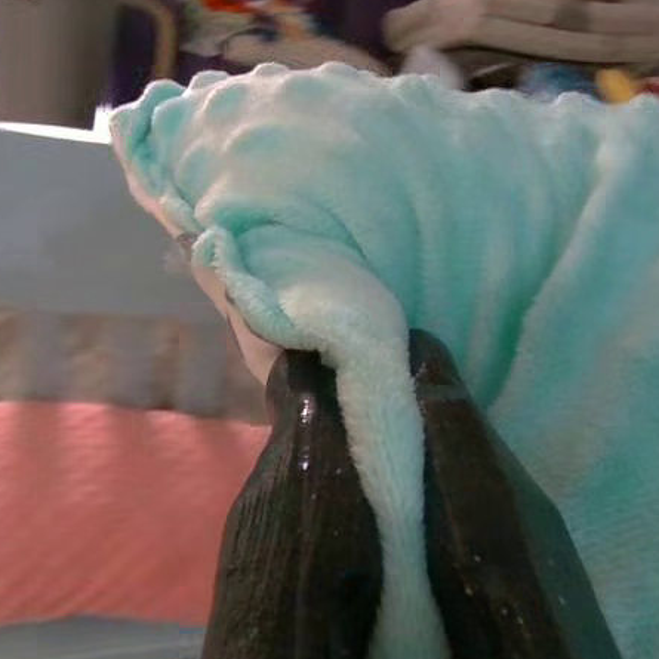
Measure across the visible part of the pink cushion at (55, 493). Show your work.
True size: about 22.2 cm
Endpoints: (54, 405), (58, 616)
Size in the image = sqrt((58 - 54)^2 + (616 - 405)^2) = 211 px
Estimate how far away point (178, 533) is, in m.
0.606
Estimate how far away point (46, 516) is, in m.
0.583
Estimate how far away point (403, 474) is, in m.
0.063
